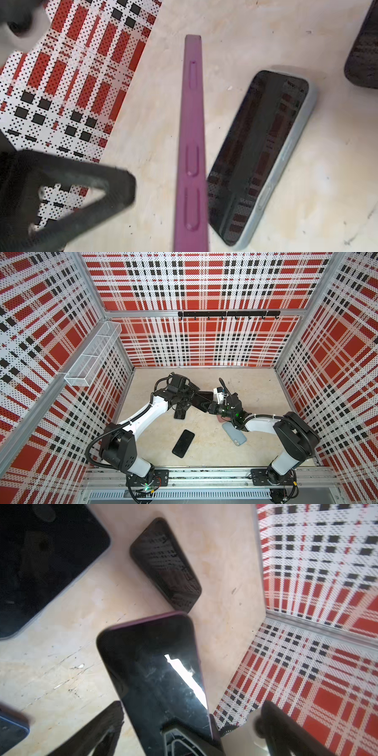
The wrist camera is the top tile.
Longest side of the grey-edged phone at (257, 157) — how long (inches)?
5.8 inches

what depth is the purple phone case at (191, 176) at
(Unit: inches)
3.1 inches

